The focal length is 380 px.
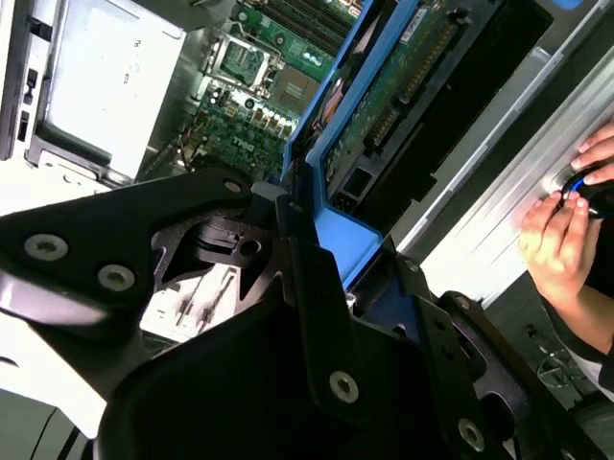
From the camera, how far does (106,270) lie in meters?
0.068

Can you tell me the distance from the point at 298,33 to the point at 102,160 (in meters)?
0.229

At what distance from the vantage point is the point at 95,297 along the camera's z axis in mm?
63

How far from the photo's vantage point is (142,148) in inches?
12.13

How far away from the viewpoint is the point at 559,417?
92 millimetres

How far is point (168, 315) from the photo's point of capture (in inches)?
23.83

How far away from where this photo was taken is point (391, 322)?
0.111m

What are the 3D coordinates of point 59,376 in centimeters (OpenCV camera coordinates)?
(-4.2, 2.5, 6.4)

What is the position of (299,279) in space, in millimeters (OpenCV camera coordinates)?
(-1, 11, 85)

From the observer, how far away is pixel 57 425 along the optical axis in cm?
112.8

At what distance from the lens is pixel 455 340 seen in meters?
0.094

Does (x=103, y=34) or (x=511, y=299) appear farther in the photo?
(x=511, y=299)

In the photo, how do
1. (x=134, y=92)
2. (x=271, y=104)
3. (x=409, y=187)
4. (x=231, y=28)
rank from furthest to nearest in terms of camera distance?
(x=271, y=104), (x=231, y=28), (x=134, y=92), (x=409, y=187)

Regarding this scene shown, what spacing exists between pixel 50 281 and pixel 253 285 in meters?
0.054

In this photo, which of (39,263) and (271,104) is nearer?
(39,263)

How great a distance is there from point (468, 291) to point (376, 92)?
535 millimetres

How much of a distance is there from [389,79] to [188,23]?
0.230 meters

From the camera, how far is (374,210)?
5.30 inches

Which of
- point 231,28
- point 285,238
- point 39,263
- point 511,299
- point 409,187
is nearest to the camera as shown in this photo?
point 39,263

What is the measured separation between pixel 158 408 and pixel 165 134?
0.349m

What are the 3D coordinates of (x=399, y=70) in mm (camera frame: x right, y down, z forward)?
(30, -51, 121)

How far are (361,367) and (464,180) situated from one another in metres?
0.274

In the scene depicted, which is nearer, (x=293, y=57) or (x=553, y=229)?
(x=293, y=57)
